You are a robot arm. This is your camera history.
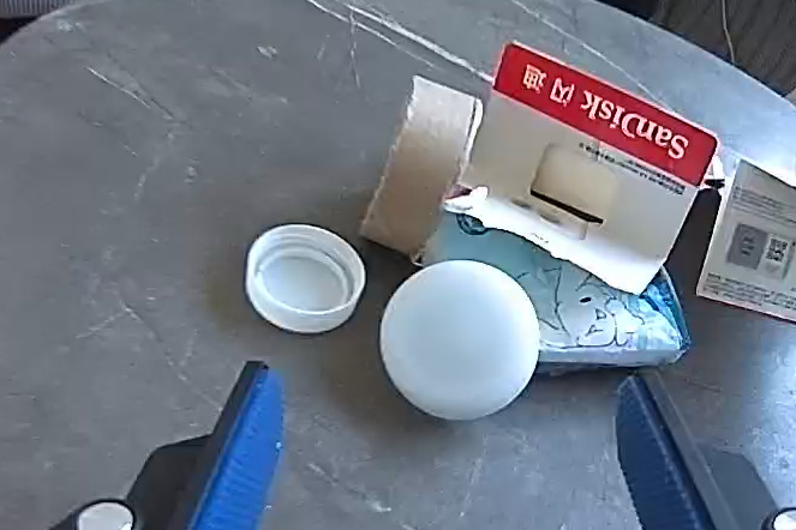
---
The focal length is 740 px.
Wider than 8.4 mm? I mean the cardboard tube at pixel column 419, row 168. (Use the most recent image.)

Yes

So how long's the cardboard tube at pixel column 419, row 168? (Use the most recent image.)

About 47 mm

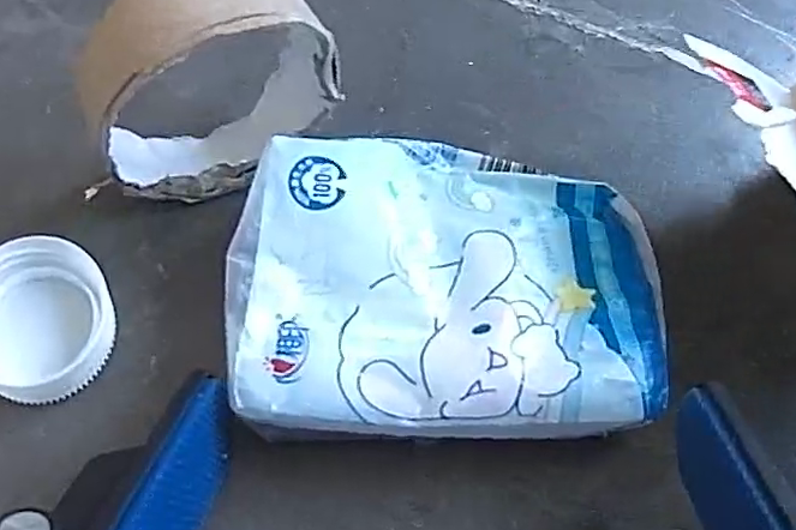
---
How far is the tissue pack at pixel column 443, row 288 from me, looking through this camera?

About 123 mm

